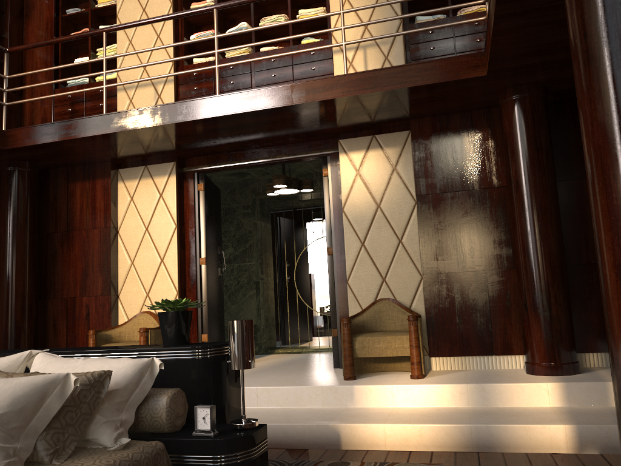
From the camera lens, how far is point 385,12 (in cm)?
447

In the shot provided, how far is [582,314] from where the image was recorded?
3.74 m

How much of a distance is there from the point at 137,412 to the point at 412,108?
292 centimetres

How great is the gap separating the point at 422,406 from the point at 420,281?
1.09 m

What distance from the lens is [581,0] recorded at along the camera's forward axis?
1.57 m

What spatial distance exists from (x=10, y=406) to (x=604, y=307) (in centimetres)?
174

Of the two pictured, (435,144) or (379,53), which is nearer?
(435,144)

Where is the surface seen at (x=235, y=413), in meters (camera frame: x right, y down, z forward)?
(-0.32, 0.76, 2.26)

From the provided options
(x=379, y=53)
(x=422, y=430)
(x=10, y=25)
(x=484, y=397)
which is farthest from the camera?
(x=10, y=25)

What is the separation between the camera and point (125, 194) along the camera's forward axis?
16.2 ft

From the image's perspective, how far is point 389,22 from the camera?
14.6 ft

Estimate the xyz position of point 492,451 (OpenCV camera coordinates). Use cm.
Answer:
(94, 112, 277)

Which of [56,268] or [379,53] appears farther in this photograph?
[56,268]

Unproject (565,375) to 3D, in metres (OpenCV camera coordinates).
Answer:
(1.60, 0.90, 3.38)

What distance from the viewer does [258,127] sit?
166 inches

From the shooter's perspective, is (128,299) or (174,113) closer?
(174,113)

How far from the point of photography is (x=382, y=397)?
3395 mm

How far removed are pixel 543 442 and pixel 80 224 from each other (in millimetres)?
4099

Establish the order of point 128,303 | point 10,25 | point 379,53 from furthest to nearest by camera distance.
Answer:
point 10,25, point 128,303, point 379,53

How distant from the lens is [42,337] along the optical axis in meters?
4.88

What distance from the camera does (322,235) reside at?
20.9 ft

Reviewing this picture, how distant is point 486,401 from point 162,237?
118 inches

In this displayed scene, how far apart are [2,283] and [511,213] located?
4.16 metres
